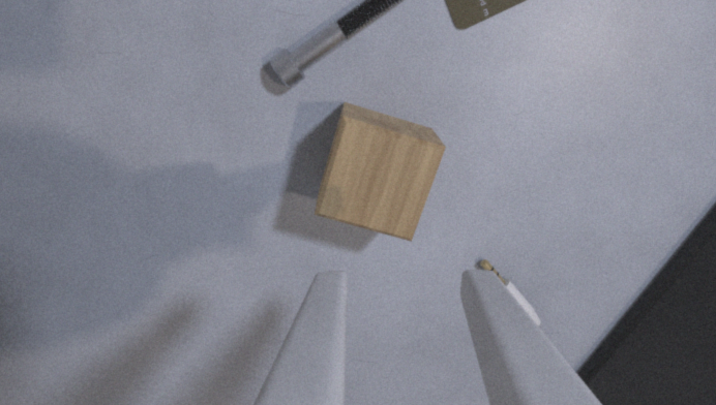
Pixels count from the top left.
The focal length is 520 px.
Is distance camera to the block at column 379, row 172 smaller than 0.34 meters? Yes.
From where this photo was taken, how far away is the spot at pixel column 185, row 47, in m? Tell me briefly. Roughly 0.19 meters from the viewpoint.
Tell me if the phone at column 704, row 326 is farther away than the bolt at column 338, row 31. Yes.
